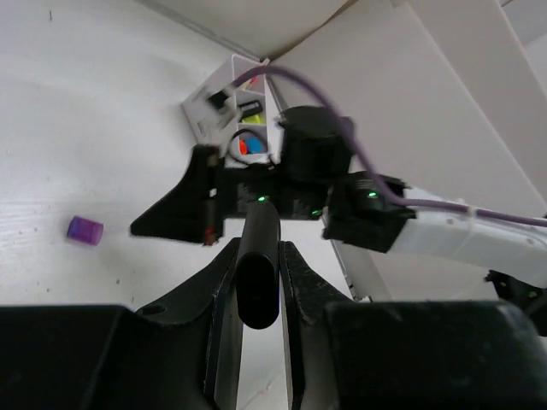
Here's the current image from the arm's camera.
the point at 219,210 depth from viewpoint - 34 centimetres
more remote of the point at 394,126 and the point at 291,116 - The point at 394,126
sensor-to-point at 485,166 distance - 78 centimetres
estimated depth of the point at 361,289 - 90 centimetres
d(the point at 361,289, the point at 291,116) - 70 centimetres
